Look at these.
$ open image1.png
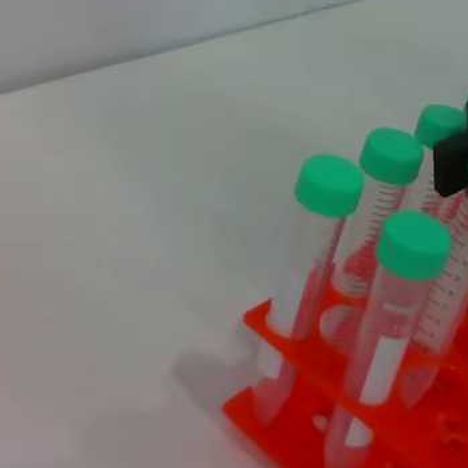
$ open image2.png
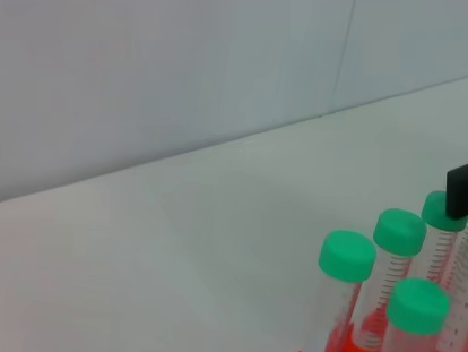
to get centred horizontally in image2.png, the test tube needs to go left.
